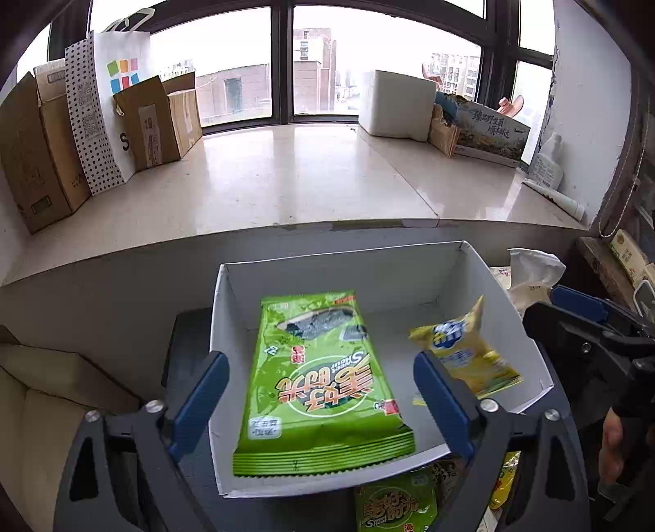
Operator: Am I right that the white foam box at (401, 102) is closer to the camera than the stone windowsill at (307, 180), or not? Return a boolean.
Robot: False
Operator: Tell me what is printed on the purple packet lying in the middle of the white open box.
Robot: That packet is green, not purple; it has red Chinese characters and a fish picture.
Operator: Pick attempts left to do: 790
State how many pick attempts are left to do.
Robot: There are 790 pick attempts left to do.
Operator: depth check: the spot at pixel (521, 279) vs the spot at pixel (141, 185), which is farther
Robot: The spot at pixel (141, 185).
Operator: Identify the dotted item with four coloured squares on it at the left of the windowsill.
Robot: It is a white carrier bag with a dotted side and a four-colour square logo.
Operator: how far the stone windowsill at (307, 180) from the white foam box at (401, 102)
Round it. Say it as you would aloud.
Robot: Thirty-eight centimetres.
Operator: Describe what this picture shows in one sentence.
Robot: A two-jawed gripper reaches toward a white open box holding a green snack packet and a smaller yellow packet, in front of a curved windowsill with boxes and a bag on it.
